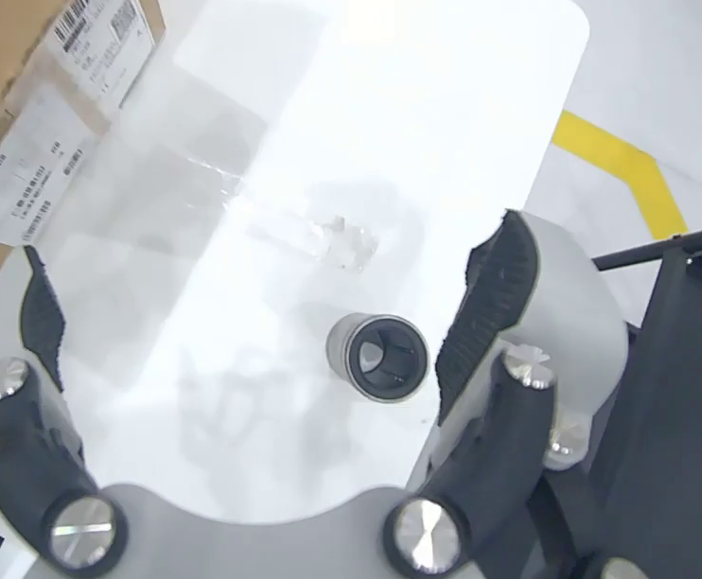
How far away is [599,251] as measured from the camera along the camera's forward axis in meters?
1.063

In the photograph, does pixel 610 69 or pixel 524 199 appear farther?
pixel 610 69

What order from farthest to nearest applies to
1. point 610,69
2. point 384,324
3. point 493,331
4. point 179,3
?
point 610,69
point 179,3
point 384,324
point 493,331

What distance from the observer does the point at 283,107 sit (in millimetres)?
345

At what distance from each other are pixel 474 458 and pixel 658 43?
57.68 inches

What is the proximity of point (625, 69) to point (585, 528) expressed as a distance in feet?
4.415

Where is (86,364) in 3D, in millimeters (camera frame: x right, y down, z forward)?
(-193, 58, 310)

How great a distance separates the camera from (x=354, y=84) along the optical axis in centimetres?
35.6

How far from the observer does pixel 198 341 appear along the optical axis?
0.326 meters

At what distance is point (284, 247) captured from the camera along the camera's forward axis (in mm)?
340

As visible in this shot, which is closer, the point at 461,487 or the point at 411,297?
the point at 461,487

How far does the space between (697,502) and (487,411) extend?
0.718 metres

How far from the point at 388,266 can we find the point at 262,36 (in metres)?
0.215

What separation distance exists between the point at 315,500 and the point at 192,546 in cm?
30.3

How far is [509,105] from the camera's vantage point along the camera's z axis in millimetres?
377

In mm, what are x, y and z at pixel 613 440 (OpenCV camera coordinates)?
(310, 180, 607)

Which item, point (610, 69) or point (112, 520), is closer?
point (112, 520)

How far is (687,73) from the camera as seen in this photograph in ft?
3.806

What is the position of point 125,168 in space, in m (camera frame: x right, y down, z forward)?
(-0.176, -0.091, 0.320)

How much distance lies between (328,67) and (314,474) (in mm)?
312

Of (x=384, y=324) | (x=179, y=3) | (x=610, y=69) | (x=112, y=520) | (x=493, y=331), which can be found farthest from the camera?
(x=610, y=69)

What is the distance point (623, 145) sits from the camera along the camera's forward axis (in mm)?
1101

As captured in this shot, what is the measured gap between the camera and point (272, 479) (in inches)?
13.12
